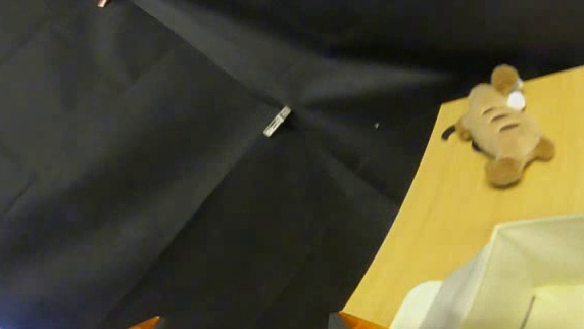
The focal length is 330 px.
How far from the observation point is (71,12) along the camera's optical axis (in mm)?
845

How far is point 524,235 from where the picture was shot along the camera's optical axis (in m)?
0.228

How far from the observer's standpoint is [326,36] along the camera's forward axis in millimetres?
792

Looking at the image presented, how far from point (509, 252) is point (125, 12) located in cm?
120.4

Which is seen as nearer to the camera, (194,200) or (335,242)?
(194,200)

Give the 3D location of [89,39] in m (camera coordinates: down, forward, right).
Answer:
(-0.469, 0.846, -0.617)

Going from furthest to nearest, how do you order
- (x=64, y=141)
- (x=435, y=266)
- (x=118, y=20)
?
(x=118, y=20), (x=64, y=141), (x=435, y=266)

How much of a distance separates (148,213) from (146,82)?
434mm

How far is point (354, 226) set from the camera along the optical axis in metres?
0.982

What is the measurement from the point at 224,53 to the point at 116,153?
463 mm

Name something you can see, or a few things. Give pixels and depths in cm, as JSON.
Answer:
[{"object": "small brown plush toy", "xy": [504, 126], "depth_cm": 44.2}, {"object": "desk", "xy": [465, 213], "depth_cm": 48.7}, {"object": "black cloth wall", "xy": [77, 141], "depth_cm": 75.1}]

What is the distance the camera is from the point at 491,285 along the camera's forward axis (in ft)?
0.714

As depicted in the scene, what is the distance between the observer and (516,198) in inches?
16.22

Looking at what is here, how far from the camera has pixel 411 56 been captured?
71.4cm

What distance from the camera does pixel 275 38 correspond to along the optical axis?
88.4 centimetres

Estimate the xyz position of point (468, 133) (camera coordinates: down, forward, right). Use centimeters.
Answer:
(-7.1, 57.0, 33.3)

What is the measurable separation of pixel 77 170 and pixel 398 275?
0.778 meters

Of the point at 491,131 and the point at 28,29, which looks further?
the point at 28,29
